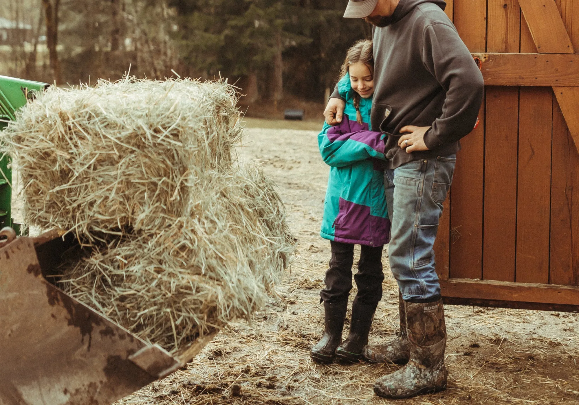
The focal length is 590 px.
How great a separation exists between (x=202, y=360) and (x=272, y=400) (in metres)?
0.59

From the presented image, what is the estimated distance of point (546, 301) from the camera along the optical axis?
127 inches

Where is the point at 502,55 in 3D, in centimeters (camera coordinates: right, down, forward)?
(112, -77, 309)

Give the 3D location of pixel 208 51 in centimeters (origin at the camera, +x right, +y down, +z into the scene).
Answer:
(-276, -513, 2006)

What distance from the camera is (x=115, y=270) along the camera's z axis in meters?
2.04

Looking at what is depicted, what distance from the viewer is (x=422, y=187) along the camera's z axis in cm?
269

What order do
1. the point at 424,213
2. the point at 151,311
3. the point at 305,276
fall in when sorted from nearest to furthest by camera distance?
the point at 151,311 → the point at 424,213 → the point at 305,276

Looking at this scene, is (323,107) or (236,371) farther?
(323,107)

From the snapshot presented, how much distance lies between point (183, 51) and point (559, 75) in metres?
18.1

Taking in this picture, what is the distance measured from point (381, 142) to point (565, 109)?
102 centimetres

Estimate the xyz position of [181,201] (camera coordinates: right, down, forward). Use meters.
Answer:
(-0.37, 0.00, 2.00)

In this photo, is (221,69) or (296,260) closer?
(296,260)

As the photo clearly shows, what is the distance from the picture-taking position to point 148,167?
1.96 meters

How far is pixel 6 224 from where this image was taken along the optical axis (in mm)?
2572

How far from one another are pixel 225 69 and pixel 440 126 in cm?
1827

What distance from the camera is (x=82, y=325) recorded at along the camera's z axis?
6.26ft

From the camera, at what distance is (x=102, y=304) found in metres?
2.07

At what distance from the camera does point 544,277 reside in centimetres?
325

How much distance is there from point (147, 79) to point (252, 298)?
1.11 meters

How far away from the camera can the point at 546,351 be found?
339 cm

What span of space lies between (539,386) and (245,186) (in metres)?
1.79

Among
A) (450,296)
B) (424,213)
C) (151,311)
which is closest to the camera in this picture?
(151,311)
